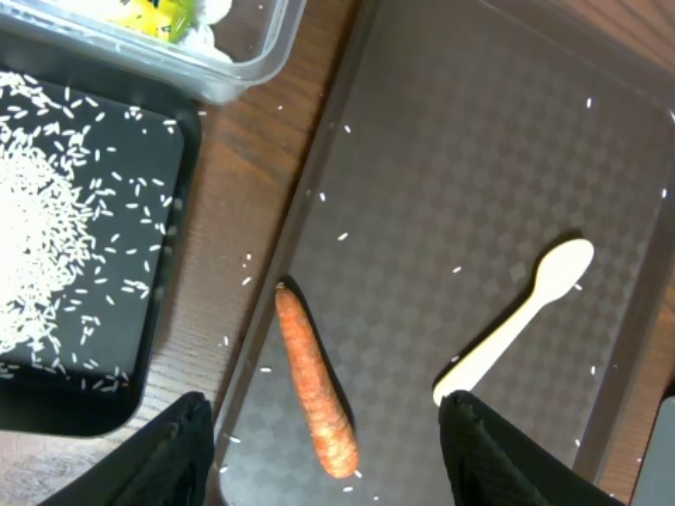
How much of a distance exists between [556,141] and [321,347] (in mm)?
227

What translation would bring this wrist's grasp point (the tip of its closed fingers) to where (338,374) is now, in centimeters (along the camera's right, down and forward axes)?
(0.4, 4.7, 21.1)

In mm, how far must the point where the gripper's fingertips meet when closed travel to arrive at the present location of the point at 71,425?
200

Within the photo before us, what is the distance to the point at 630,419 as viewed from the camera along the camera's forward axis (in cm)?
38.5

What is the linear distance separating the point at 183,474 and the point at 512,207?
30.6 cm

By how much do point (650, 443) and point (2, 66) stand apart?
53.6 centimetres

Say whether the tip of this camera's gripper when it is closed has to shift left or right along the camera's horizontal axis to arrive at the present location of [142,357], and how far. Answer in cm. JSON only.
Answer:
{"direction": "left", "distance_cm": 10.8}

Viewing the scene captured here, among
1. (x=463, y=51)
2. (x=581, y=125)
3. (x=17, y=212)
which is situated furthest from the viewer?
(x=581, y=125)

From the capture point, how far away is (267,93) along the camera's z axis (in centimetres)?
28.0

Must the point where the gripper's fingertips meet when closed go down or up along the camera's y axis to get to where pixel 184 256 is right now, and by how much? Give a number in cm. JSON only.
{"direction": "up", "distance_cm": 3.2}

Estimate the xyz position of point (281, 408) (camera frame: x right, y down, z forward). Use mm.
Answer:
(-36, 101, 296)

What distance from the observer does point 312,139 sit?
0.951 ft

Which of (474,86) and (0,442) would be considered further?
(474,86)

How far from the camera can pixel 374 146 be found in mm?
299

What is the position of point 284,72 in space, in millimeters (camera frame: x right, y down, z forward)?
(-33, -112, 281)

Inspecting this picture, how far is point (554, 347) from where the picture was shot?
354mm

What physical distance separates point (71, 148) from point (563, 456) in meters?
0.412

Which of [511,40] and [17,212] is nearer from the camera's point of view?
[17,212]

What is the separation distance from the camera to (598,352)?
1.204 feet

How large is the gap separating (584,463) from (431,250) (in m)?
0.223

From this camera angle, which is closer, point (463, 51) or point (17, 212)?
point (17, 212)

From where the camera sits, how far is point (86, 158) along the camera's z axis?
25.1 centimetres

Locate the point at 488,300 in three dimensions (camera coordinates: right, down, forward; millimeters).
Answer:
(109, 34, 334)

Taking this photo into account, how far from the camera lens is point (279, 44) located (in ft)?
0.602

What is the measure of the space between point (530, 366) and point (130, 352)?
0.930ft

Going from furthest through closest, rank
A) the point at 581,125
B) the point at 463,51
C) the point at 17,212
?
the point at 581,125 → the point at 463,51 → the point at 17,212

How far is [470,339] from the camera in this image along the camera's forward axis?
332mm
